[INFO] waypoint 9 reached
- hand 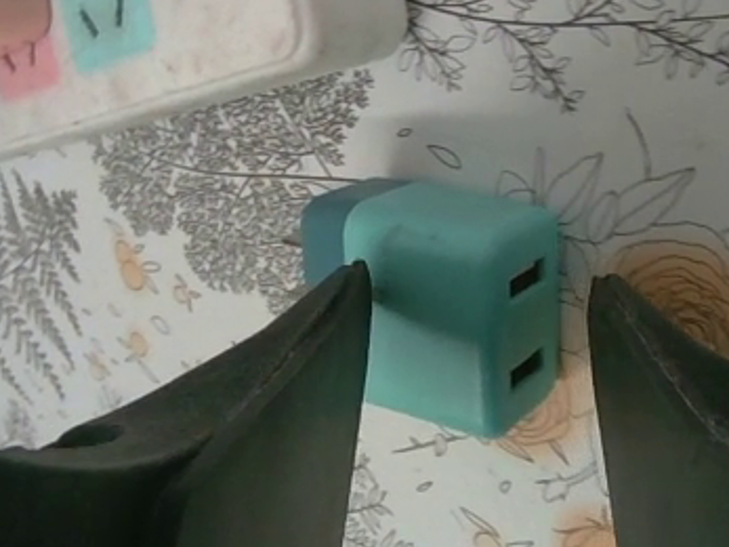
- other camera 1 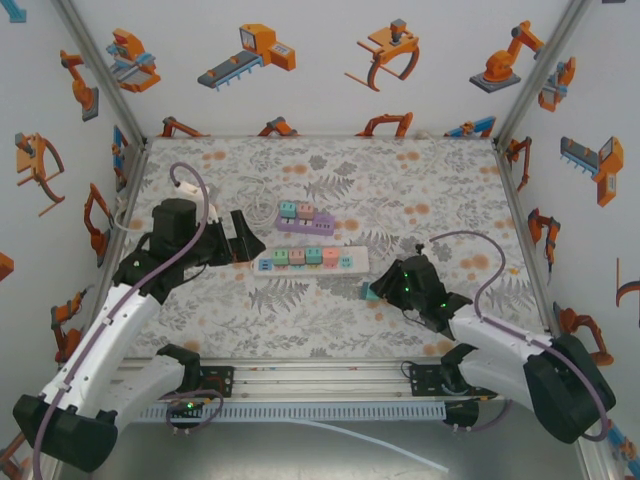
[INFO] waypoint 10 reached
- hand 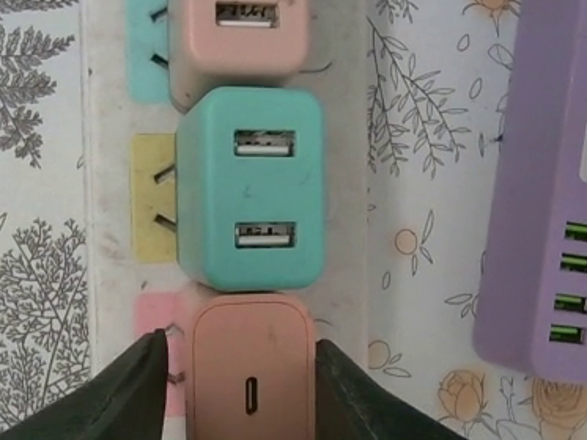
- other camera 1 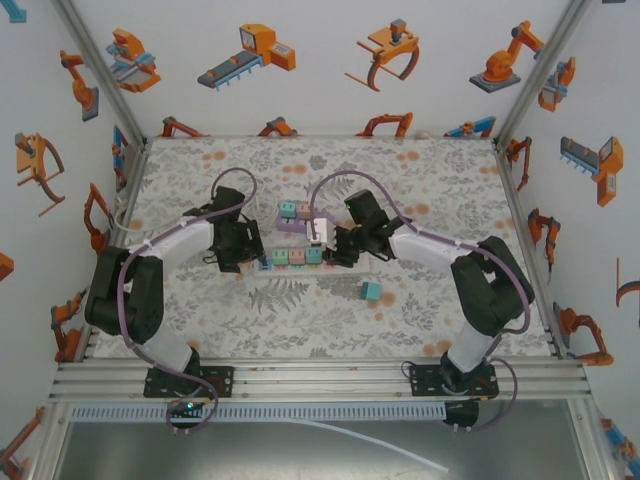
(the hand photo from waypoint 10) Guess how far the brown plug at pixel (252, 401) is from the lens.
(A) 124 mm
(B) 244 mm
A
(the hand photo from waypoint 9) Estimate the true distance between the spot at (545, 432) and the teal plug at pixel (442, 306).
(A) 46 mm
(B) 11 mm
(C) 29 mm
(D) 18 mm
A
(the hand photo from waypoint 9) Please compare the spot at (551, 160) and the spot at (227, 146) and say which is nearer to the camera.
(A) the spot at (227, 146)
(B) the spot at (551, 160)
B
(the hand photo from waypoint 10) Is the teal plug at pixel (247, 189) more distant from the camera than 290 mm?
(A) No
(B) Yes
A
